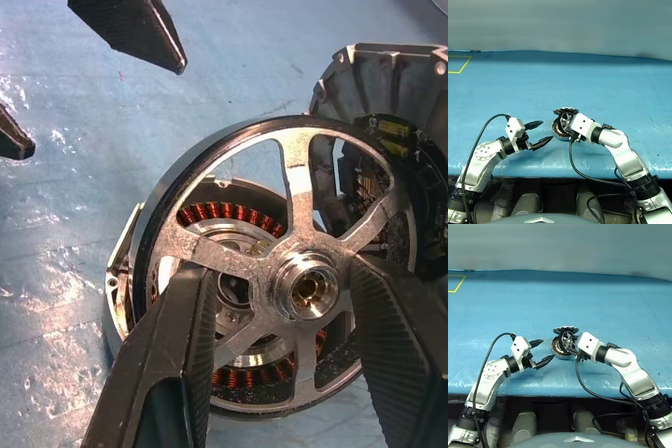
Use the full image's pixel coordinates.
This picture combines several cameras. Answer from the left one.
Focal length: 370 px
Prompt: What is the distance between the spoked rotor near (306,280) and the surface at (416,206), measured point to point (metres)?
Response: 0.035

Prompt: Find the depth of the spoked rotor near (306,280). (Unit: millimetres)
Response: 95

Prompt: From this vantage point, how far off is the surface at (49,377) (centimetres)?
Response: 13.2

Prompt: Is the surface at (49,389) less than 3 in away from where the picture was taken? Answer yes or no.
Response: No.

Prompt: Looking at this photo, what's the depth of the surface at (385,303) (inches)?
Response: 2.8

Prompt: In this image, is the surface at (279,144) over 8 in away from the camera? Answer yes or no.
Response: No.

